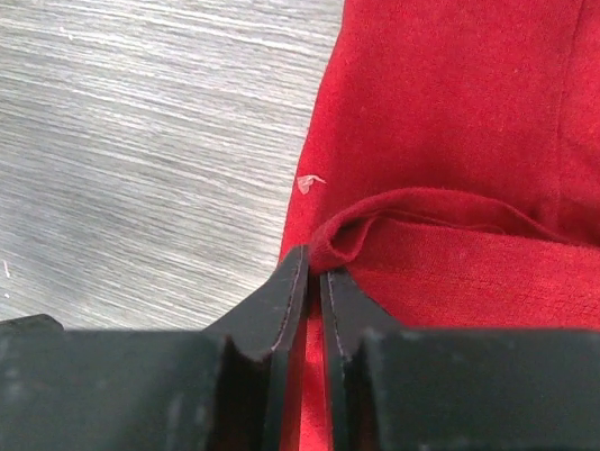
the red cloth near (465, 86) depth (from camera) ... 154 mm
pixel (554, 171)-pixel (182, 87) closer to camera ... Pixel (554, 171)
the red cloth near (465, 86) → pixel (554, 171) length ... 44 mm
